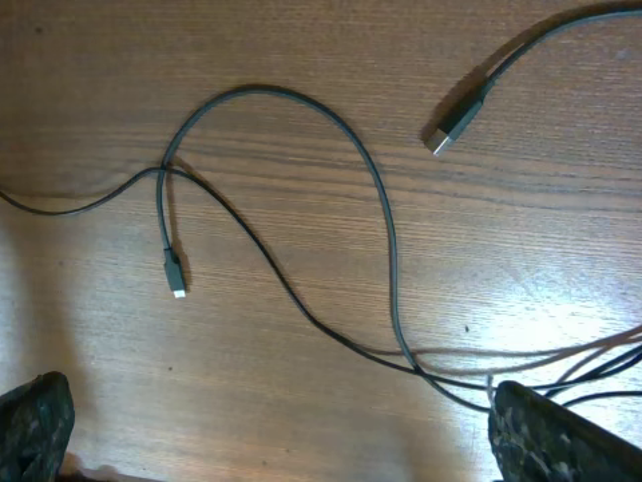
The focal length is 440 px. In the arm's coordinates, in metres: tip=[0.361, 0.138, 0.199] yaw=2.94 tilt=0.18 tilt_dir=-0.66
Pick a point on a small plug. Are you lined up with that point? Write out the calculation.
Small plug: at (174, 272)
Where the gripper would land: (337, 187)
Error right in the picture ≈ -0.118 m
Error up in the picture ≈ -0.069 m
Picture right, in the arm's axes = (cos(yaw), sin(yaw)) = (cos(2.94), sin(2.94)) = (-0.980, 0.200)
Picture up, in the arm's axes = (-sin(yaw), cos(yaw)) = (-0.200, -0.980)
Move = error right × picture right + error up × picture up = -0.118 × (-0.980, 0.200) + (-0.069) × (-0.200, -0.980) = (0.129, 0.044) m
Target = tip + move = (0.361, 0.138) + (0.129, 0.044) = (0.490, 0.182) m
Distance to move = √(0.129² + 0.044²) = 0.136 m
Lined up (within 0.02 m)? 0.136 ≥ 0.02, so no
